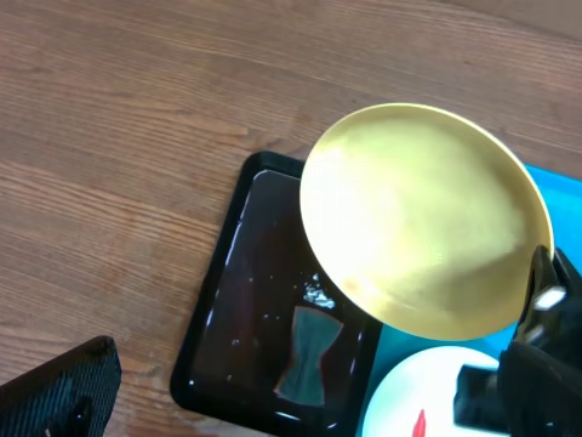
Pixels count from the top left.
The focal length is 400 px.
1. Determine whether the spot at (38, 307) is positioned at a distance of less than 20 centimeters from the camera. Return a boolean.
False
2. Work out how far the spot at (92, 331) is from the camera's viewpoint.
42.4 centimeters
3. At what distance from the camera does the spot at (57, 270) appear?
43.7 centimeters
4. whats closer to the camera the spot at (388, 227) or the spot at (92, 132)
The spot at (388, 227)
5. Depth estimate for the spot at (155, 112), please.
47.6 centimeters
